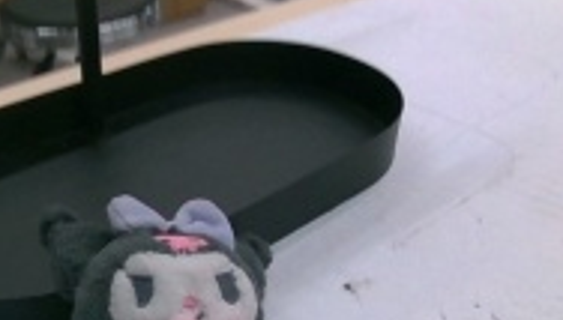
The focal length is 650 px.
Between pixel (7, 157) and pixel (513, 76), the object deeper in the scene is pixel (513, 76).
The depth of pixel (423, 189) is 34.8 cm.
The distance separating pixel (277, 318) and pixel (513, 76) is roughly 29.6 cm.
Measured from the camera, pixel (342, 28) is 54.9 cm away.
In this image, the depth of pixel (465, 145) is roughly 39.2 cm.
Pixel (342, 28) and pixel (465, 145) sit about 19.3 cm from each other.
Along the camera's viewing axis, pixel (277, 318) is 26.0 cm out.
The range from the camera to pixel (501, 4) is 61.4 cm.
